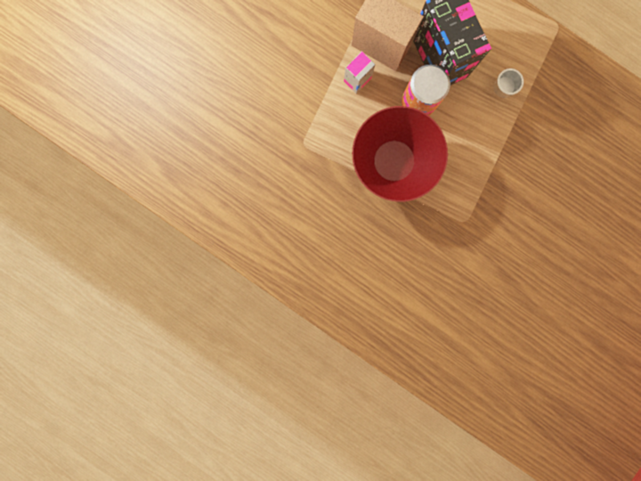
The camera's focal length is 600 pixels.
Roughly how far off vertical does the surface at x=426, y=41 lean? 0°.
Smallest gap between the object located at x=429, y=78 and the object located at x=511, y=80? 106 millimeters.
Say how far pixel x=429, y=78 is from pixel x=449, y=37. 72 millimeters.
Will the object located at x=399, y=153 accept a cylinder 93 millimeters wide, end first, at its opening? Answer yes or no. Yes.
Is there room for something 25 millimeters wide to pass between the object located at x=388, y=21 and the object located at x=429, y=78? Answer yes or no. Yes.
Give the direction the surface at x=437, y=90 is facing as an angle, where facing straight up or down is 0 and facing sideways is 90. 0°.
